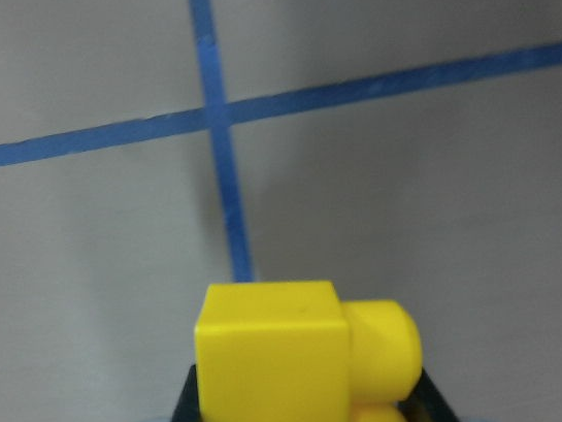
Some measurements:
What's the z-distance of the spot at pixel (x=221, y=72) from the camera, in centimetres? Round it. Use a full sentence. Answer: Seen from the camera, the spot at pixel (x=221, y=72) lies at a depth of 20 cm.
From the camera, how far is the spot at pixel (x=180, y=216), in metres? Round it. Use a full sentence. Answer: The spot at pixel (x=180, y=216) lies at roughly 0.22 m from the camera.
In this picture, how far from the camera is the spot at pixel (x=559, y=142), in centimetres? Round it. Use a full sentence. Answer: The spot at pixel (x=559, y=142) is at a depth of 21 cm.
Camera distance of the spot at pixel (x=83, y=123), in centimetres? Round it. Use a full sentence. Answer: The z-distance from the camera to the spot at pixel (x=83, y=123) is 21 cm.
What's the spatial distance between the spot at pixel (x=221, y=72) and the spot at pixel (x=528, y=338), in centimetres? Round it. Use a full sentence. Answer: The segment joining the spot at pixel (x=221, y=72) and the spot at pixel (x=528, y=338) has a length of 19 cm.
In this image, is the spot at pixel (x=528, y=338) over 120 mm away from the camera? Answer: Yes.
